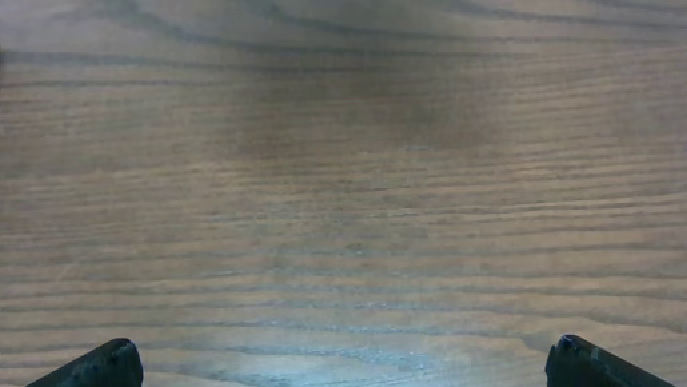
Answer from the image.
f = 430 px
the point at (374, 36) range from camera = 29 cm.
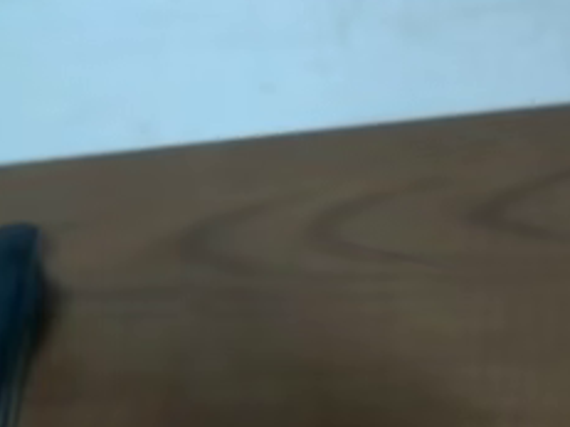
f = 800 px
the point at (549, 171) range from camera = 55 cm.
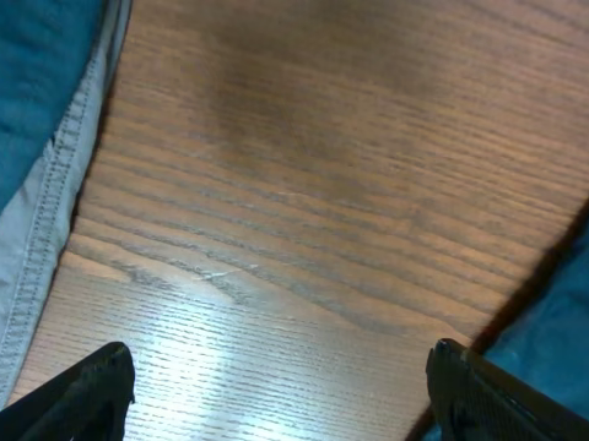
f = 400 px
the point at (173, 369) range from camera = 23 cm.
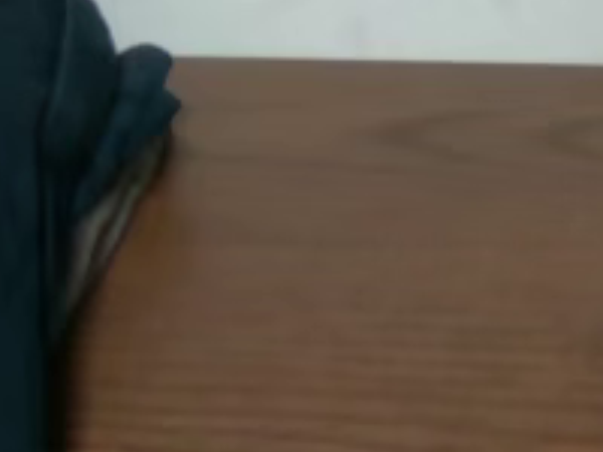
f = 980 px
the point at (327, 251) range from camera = 45 cm.
